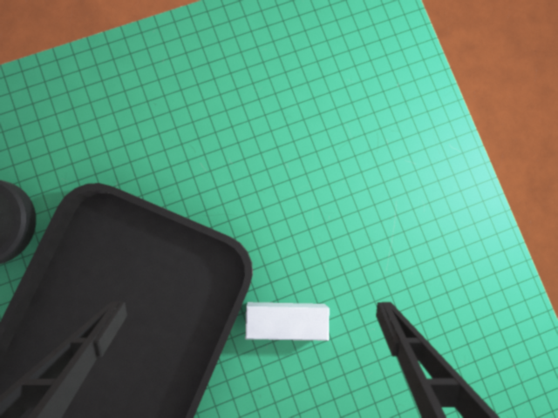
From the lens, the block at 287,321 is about 37 cm away.
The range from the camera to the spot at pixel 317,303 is 40 cm.
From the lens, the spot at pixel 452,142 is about 42 cm away.
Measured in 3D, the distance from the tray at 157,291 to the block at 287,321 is 14 cm.
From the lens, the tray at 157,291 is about 39 cm away.
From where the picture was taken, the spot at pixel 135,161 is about 40 cm away.
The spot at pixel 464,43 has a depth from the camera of 131 cm.
